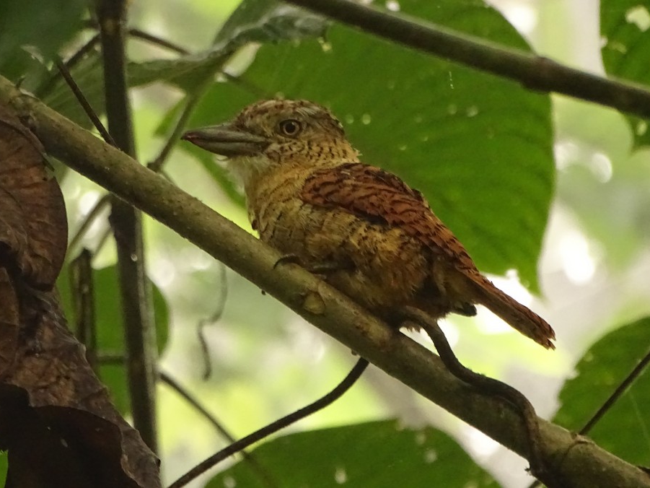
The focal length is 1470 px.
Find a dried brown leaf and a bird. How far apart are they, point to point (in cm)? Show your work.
Dried brown leaf: at (11, 191), depth ≈ 58.5 cm
Bird: at (353, 219), depth ≈ 73.2 cm
Gap in the image plane ≈ 14.0 cm
Depth gap = 73.2 − 58.5 = 14.7 cm
Straight-line distance = √(gap in the image plane² + depth gap²) = √(14.0² + 14.7²) = 20.3 cm
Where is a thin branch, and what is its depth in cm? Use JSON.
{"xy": [488, 388], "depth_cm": 60.7}
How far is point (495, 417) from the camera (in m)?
0.610
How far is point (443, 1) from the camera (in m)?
0.895
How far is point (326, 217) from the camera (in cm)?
74.0
